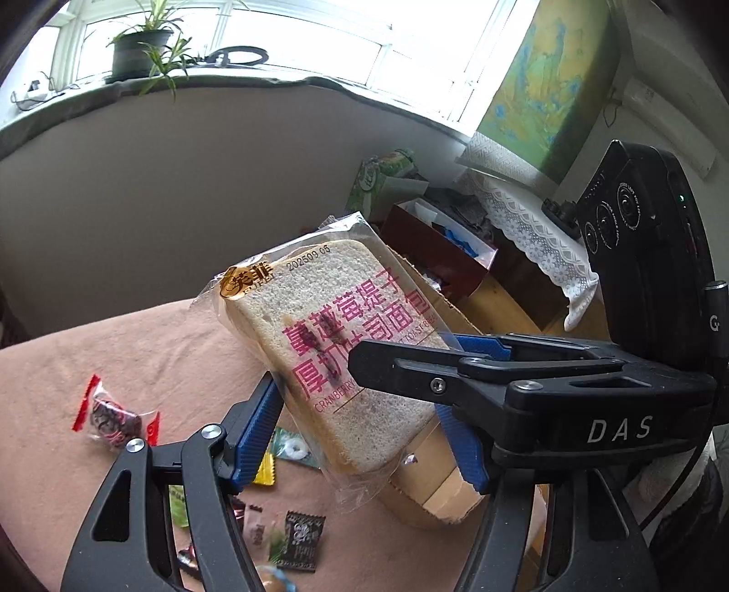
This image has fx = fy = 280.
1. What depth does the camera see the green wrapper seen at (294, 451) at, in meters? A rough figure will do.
0.19 meters
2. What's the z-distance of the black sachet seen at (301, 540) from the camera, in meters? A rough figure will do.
0.14 meters
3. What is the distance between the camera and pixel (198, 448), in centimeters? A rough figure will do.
6 centimeters
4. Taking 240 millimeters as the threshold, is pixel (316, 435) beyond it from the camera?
No
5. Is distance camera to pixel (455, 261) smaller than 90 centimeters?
Yes
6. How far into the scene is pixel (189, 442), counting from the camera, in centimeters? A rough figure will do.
7 centimeters
